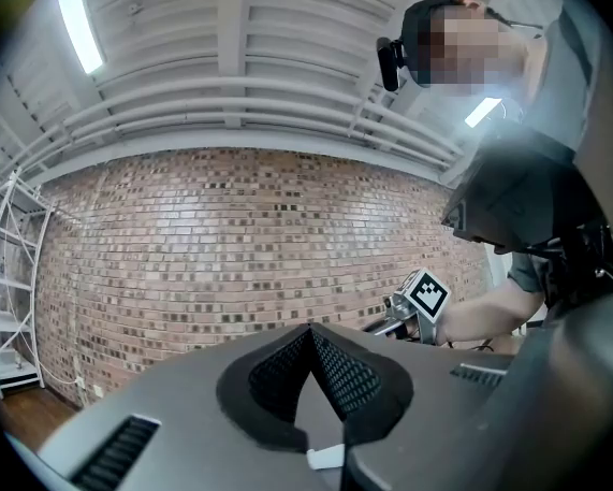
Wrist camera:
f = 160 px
How far from pixel (301,106) is pixel (272,317)? Give it in cm. Answer: 159.2 cm
Quick one: depth of pixel (202,214)? Give it in cm. Answer: 107.1 cm
From the camera's point of view, which is nearer: pixel (301,106) or pixel (260,127)? Answer: pixel (301,106)
how far behind pixel (272,317), depth-wise, is pixel (306,217)? Give it in cm. Answer: 31.3 cm
How far into the scene is pixel (289,260), counting from the camera? Give it in cm. Answer: 108.0 cm
So how far away from us is pixel (191,298) in this picture? Give it in cm. Answer: 85.9 cm
